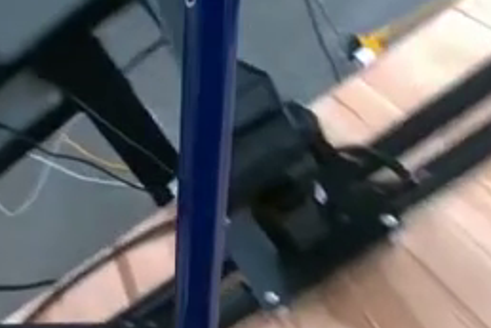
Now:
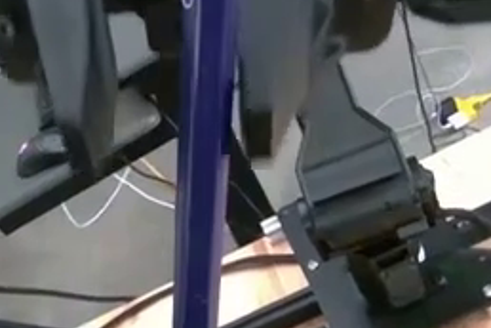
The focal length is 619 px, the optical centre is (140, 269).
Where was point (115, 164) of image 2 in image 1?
[23, 148]
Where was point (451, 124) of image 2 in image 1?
[359, 61]
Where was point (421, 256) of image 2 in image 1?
[321, 196]
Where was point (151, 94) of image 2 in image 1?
[47, 72]
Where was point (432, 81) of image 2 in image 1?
[335, 21]
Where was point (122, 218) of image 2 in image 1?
[52, 201]
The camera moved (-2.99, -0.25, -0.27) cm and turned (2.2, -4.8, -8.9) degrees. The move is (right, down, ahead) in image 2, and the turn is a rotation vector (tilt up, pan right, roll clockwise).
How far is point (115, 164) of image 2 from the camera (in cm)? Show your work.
Same point in image 1: (23, 148)
Lens distortion: small
Corrected for the turn = (23, 148) rotated by (-2.2, 4.8, 8.9) degrees = (94, 161)
Shift in x = 94 - 115 = -21 px
Pixels from centre = 94 - 140 = -46 px
Depth = (focal length * move right - pixels from centre * move ahead) / shift = (619 * (-2.99) - (-46) * (-0.27)) / (-21) = (-1850.81 - 12.42) / (-21) = -1863.23 / (-21) = 88.7 cm
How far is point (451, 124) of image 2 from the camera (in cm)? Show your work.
Same point in image 1: (359, 61)
Lens distortion: small
Corrected for the turn = (359, 61) rotated by (-2.2, 4.8, 8.9) degrees = (445, 121)
Shift in x = 445 - 451 = -6 px, too small to triangulate
Depth ~ 190.9 cm
